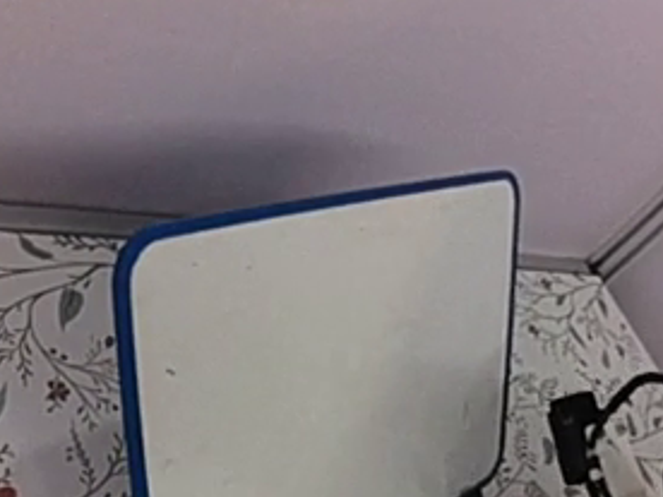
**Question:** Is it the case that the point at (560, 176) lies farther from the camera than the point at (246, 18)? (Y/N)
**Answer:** Y

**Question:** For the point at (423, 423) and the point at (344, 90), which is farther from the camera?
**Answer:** point at (344, 90)

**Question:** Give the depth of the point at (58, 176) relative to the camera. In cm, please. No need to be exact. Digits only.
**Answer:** 52

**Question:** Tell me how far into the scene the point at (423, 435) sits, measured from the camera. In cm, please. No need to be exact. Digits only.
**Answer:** 46

